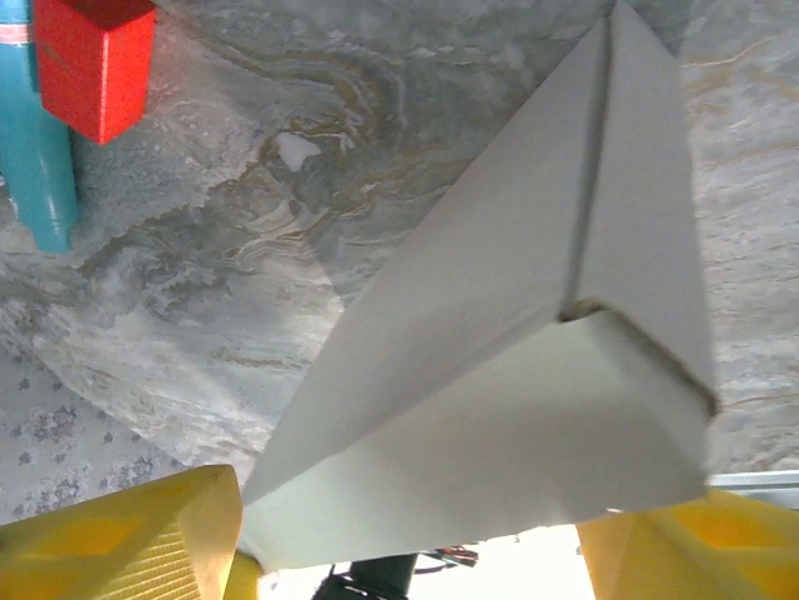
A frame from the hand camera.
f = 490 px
[request] If the gripper was sweeping leftward in the camera view to line up with the teal tube @ (31, 150) and stopped now, which describes its error, overshot or stopped short?
[reply] stopped short
[request] Gripper's trailing side when heading for the red block @ (95, 61), camera view: left or right?
[reply] right
